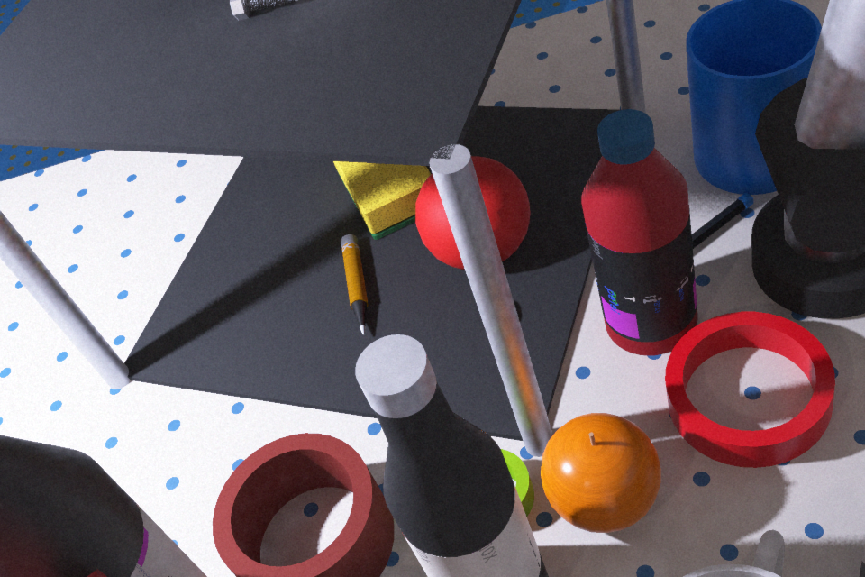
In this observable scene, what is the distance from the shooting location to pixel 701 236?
706mm

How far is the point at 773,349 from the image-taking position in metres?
0.641

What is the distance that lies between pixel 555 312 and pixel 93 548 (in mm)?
355

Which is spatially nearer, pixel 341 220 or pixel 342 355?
pixel 342 355

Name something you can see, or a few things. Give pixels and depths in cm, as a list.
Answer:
- bottle (443, 472): 44.7 cm

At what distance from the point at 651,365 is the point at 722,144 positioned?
167 mm

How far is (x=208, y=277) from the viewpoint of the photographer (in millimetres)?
805

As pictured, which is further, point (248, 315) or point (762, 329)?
point (248, 315)

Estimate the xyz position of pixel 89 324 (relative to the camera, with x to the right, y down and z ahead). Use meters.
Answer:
(-0.241, 0.025, 0.717)

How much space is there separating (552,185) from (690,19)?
21.8 centimetres

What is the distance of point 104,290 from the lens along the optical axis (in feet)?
2.730

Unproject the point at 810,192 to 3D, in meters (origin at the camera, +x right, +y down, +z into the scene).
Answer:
(0.210, -0.053, 0.567)

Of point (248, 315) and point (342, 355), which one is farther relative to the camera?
point (248, 315)

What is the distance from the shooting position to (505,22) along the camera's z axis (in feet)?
1.682

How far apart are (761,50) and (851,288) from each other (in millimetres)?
203

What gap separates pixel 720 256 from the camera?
70.1cm

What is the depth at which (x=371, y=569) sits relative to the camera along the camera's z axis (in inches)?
23.62

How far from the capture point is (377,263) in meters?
0.769
